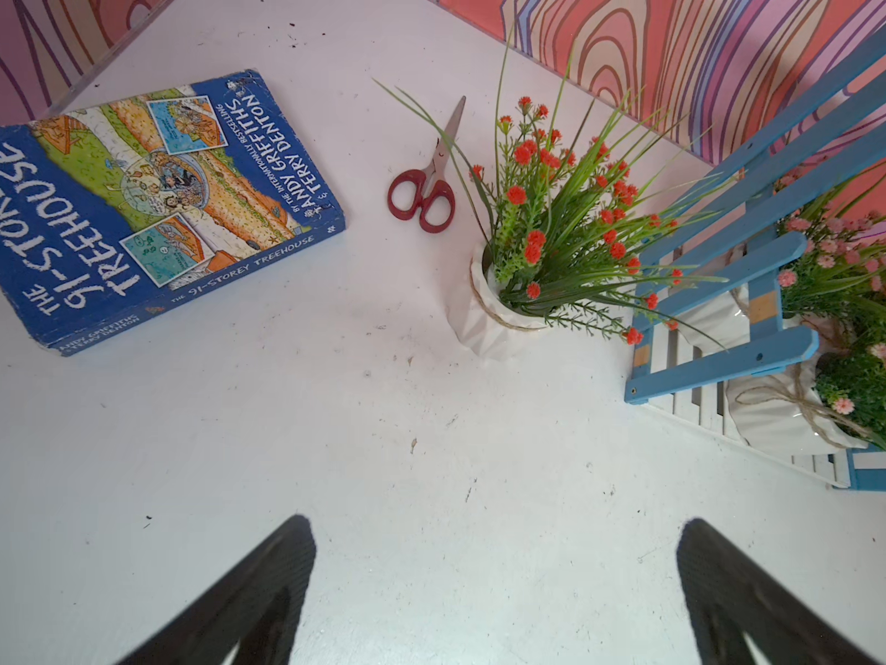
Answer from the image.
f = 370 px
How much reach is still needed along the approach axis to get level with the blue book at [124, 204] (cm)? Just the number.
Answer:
19.6
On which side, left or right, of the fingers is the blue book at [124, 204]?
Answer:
left
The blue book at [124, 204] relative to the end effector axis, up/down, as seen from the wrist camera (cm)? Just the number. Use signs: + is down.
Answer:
-4.4
